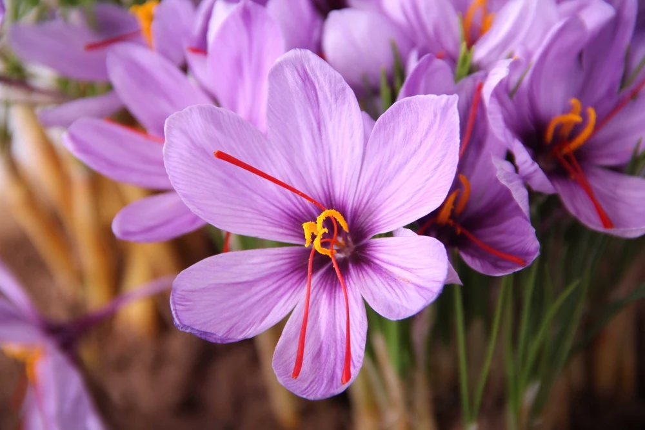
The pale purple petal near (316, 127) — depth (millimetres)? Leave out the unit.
144
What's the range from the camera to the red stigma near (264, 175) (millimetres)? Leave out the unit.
142
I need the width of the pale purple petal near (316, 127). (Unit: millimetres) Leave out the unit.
16
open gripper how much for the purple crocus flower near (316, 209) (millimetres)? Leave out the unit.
51
